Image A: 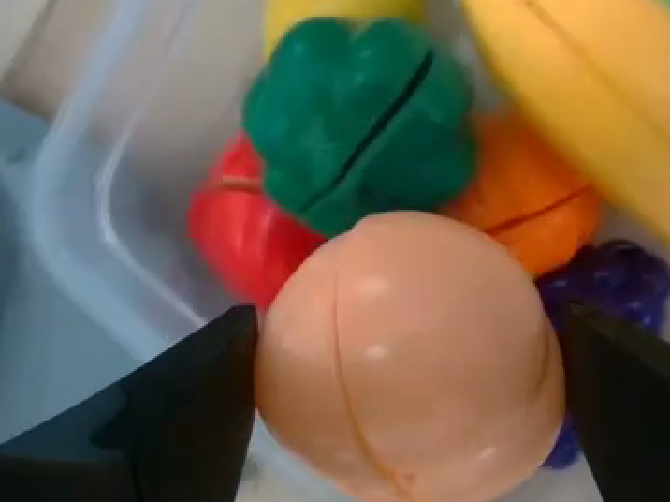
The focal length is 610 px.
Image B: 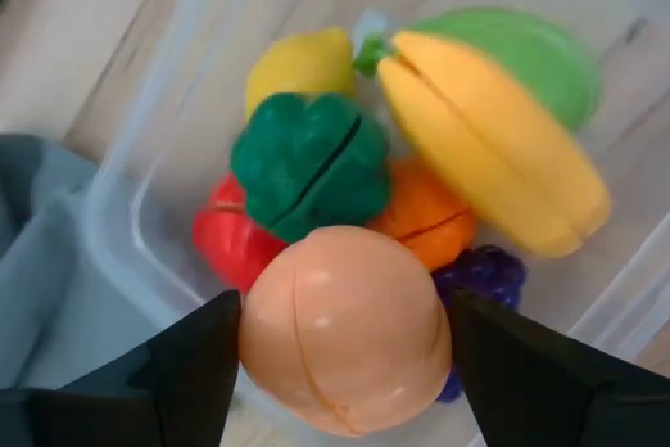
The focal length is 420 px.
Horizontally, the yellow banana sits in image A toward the right.
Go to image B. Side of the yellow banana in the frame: right.
